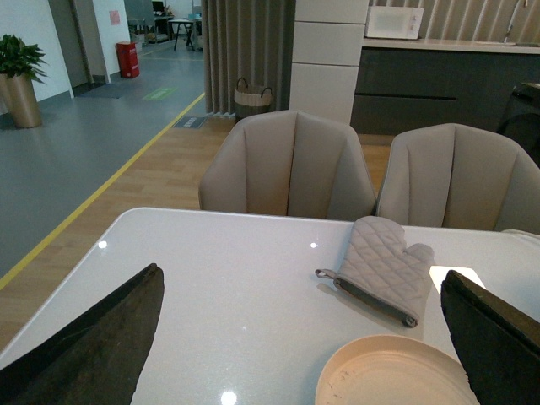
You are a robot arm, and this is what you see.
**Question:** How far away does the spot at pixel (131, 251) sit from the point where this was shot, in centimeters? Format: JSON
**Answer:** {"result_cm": 66.3}

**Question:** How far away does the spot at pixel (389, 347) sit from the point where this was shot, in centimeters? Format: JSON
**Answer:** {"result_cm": 45.4}

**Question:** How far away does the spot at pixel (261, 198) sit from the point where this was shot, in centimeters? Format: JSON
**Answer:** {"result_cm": 92.6}

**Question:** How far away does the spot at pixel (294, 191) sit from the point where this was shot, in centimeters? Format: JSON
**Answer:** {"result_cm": 93.3}

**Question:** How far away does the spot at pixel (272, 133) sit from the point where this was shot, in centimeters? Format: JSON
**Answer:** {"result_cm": 86.2}

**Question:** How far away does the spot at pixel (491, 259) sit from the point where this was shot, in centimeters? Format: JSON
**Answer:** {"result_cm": 66.1}

